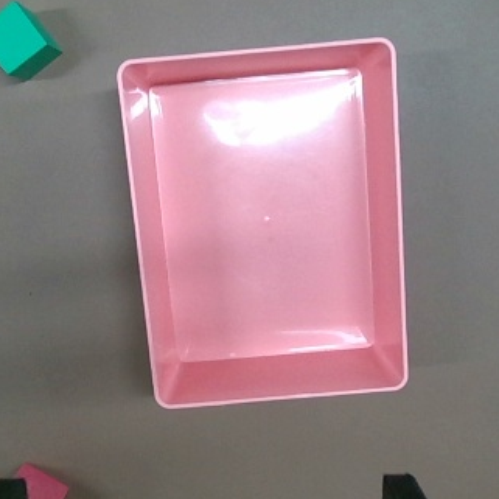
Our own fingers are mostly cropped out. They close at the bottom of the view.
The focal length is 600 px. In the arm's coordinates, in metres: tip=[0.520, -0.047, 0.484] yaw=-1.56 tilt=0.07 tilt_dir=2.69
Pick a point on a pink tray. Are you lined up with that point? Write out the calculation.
Pink tray: at (258, 53)
Where the gripper would land: (244, 242)
Gap right in the picture ≈ 0.016 m
Gap up in the picture ≈ 0.179 m
Picture right, in the arm's axes = (cos(yaw), sin(yaw)) = (cos(-1.56), sin(-1.56)) = (0.011, -1.000)
Picture up, in the arm's axes = (-sin(yaw), cos(yaw)) = (1.000, 0.011)
Move = gap right × picture right + gap up × picture up = 0.016 × (0.011, -1.000) + 0.179 × (1.000, 0.011) = (0.179, -0.014) m
Goal = tip + move = (0.520, -0.047) + (0.179, -0.014) = (0.699, -0.061) m
Length of the move = √(0.179² + (-0.014)²) = 0.180 m
Lined up (within 0.02 m)? 0.180 ≥ 0.02, so no
